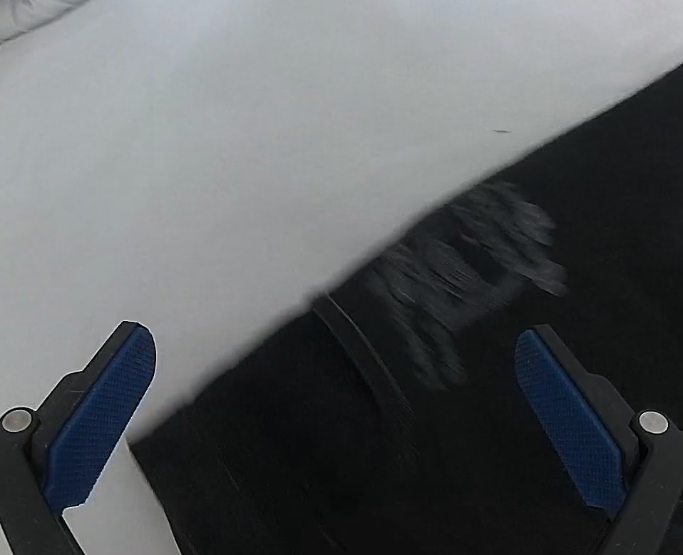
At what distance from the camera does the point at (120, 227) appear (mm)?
~293 millimetres
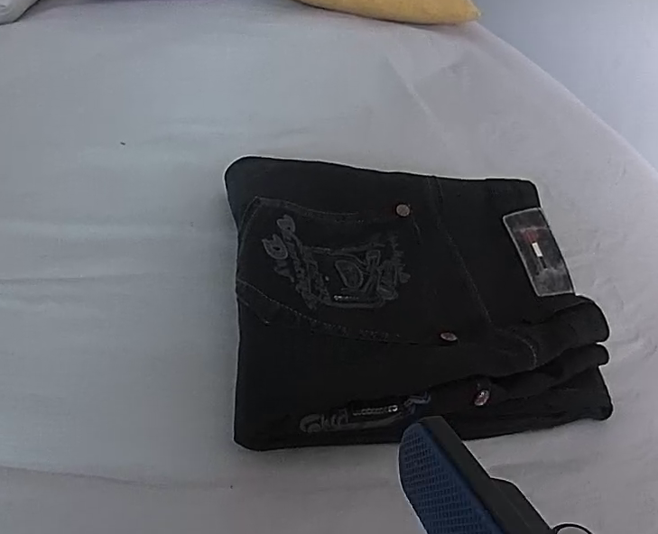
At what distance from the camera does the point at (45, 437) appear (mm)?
~338 millimetres
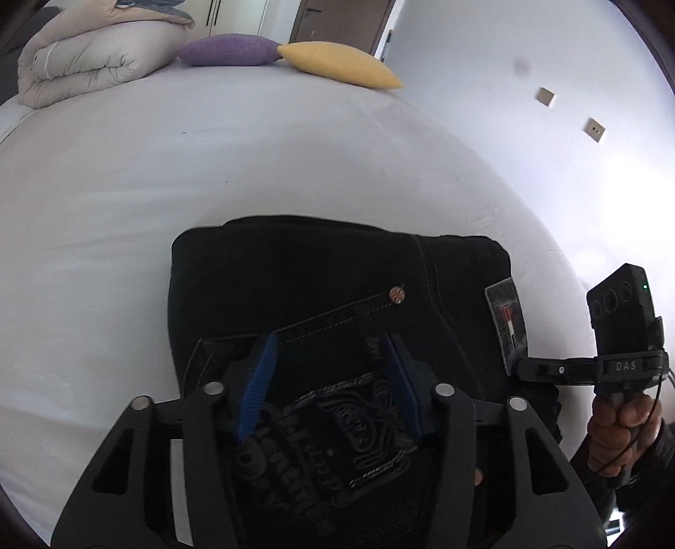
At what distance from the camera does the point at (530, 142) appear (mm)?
~937 millimetres
